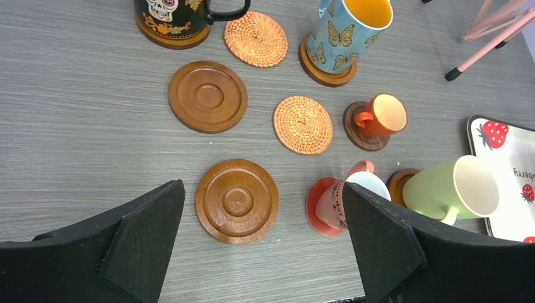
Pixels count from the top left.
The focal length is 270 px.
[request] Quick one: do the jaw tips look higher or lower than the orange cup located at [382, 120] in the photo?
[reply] In the photo, the jaw tips appear lower than the orange cup located at [382, 120].
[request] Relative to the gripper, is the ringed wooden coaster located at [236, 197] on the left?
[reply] yep
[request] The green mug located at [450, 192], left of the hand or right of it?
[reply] The green mug located at [450, 192]? right.
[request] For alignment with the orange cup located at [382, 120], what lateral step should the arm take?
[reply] 0.171 metres right.
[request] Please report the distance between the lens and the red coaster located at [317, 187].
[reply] The depth is 0.395 metres.
